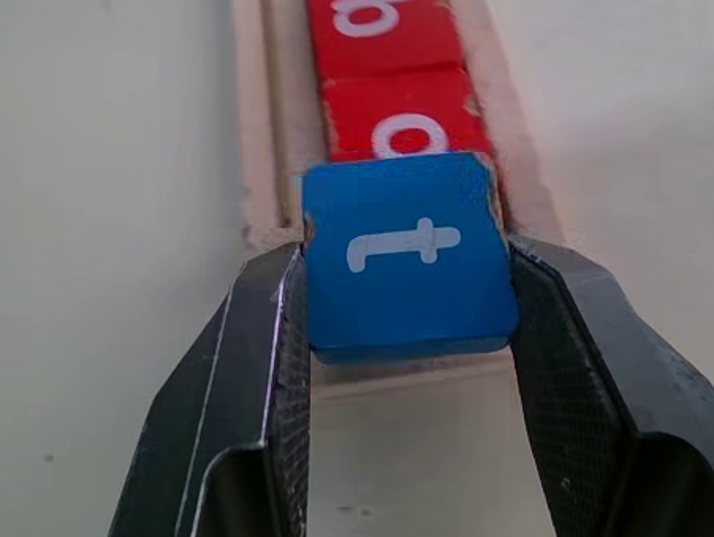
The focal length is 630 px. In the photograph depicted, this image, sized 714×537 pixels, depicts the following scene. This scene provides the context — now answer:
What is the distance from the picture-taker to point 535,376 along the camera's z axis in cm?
8.3

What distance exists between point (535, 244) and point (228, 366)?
0.165ft

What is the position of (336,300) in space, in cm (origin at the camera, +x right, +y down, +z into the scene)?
(-0.3, 0.5, 9.4)

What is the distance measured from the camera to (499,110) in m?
0.133

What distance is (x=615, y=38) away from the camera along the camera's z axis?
0.146m

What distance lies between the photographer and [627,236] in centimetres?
12.4

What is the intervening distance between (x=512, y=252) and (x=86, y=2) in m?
0.136

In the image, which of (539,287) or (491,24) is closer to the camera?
(539,287)

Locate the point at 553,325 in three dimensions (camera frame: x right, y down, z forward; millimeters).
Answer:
(24, 7, 76)

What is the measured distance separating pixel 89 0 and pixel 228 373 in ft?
0.453

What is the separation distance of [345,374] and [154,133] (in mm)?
73

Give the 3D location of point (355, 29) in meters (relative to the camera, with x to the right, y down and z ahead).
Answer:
(0.000, -0.053, 0.136)

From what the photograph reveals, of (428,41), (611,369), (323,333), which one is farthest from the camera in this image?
(428,41)

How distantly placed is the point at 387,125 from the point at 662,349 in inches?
2.91

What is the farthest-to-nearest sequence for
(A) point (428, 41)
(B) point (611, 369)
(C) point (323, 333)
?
(A) point (428, 41) > (C) point (323, 333) > (B) point (611, 369)

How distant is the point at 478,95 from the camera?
0.440 ft

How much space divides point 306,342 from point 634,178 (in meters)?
0.082

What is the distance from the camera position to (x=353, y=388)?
0.362 feet

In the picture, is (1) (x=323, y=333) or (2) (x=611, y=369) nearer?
(2) (x=611, y=369)

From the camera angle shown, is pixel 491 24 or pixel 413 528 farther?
pixel 491 24

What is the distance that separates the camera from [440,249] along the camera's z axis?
95 millimetres

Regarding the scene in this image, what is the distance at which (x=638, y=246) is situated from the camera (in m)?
0.123

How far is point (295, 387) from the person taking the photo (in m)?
0.074
